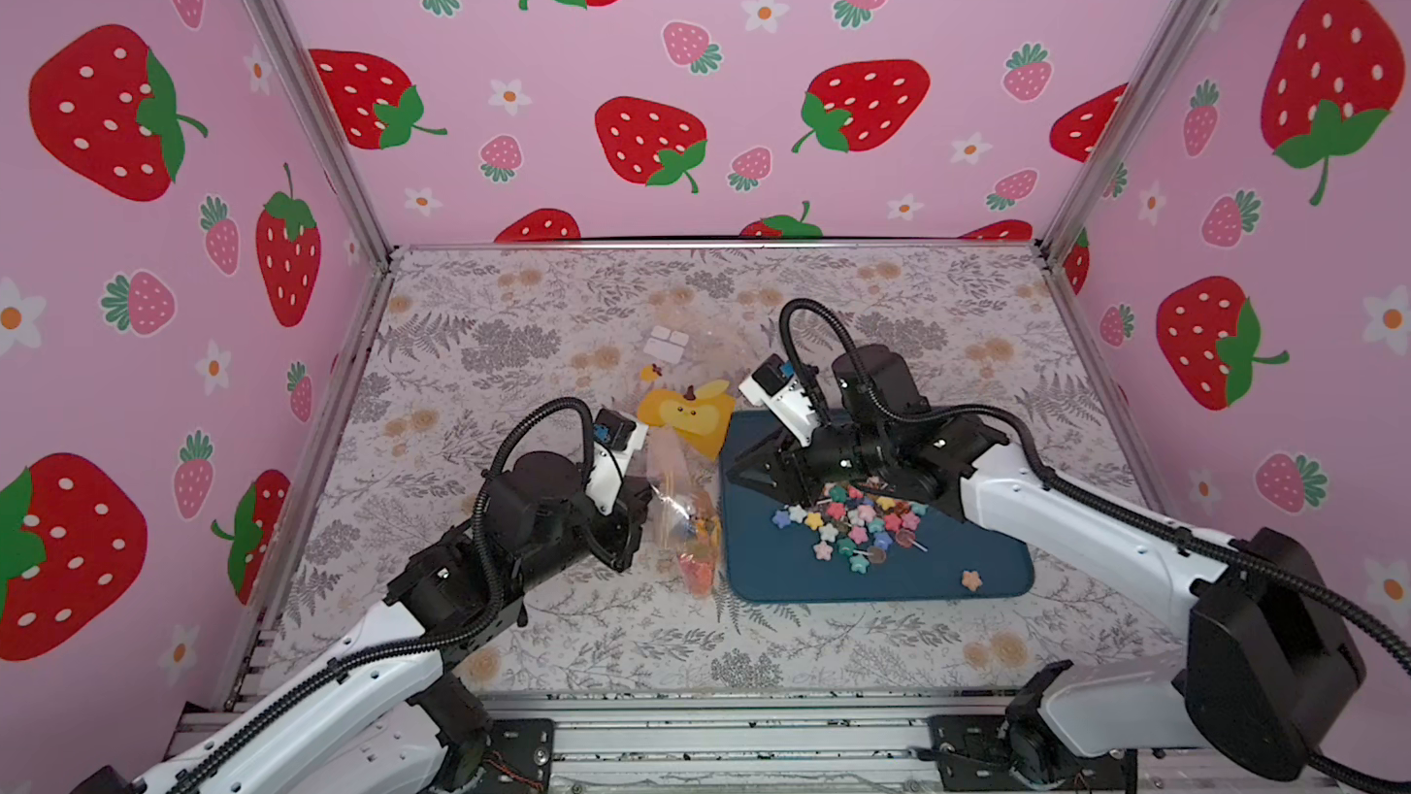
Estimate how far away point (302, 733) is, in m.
0.462
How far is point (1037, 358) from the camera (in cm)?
109.7
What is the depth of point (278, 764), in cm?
44.8
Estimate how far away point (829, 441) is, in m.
0.710
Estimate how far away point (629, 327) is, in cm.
114.2
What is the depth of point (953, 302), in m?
1.170
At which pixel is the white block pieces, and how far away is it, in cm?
(663, 343), 106.9 cm
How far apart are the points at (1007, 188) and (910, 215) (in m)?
0.161
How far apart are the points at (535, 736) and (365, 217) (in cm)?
83.8
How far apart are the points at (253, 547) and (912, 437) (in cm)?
83.3
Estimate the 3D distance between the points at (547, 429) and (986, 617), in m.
0.617
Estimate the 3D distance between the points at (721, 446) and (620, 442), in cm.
34.7
